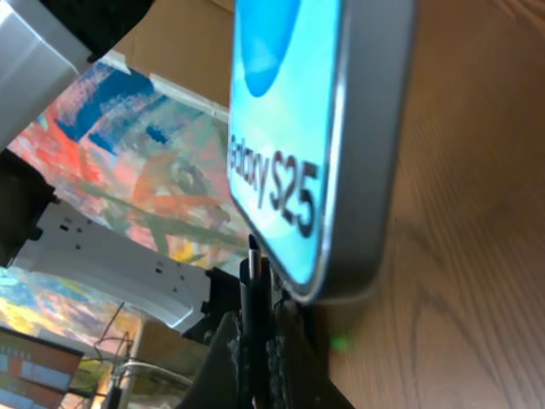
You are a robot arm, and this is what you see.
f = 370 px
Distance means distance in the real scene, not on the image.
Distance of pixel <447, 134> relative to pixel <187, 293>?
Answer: 338 millimetres
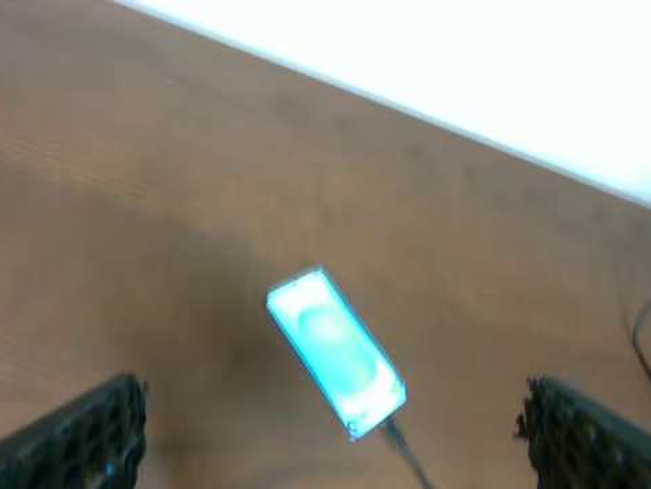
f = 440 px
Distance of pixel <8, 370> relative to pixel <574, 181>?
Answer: 799 millimetres
